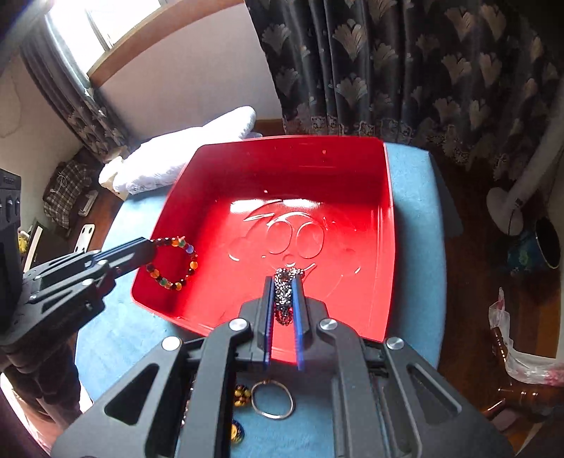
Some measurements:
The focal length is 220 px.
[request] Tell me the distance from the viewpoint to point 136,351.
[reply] Roughly 22.2 centimetres.
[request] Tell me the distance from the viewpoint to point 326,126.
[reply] Roughly 79.3 centimetres.
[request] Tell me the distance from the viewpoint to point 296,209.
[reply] Roughly 26.9 centimetres.
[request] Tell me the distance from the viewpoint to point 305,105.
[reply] Roughly 80.0 centimetres.
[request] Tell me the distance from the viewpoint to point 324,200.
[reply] Roughly 26.6 centimetres.
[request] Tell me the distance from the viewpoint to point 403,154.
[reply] Roughly 26.8 centimetres.
